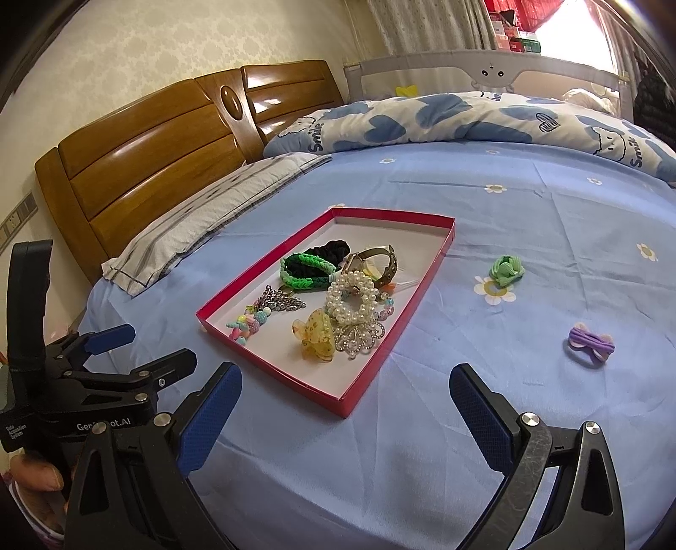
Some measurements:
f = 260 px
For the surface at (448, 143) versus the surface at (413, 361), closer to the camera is the surface at (413, 361).
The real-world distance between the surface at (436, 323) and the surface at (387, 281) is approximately 64 mm.
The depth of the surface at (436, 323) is 224 mm.
